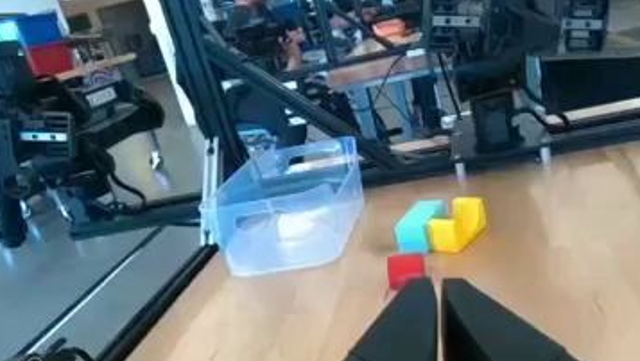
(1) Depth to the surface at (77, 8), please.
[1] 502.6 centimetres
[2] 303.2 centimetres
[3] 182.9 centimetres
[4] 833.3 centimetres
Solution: 1
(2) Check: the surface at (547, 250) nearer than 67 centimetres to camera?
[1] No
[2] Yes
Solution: 2
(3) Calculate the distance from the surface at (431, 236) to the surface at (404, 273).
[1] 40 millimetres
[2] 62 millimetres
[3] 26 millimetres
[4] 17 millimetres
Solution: 2
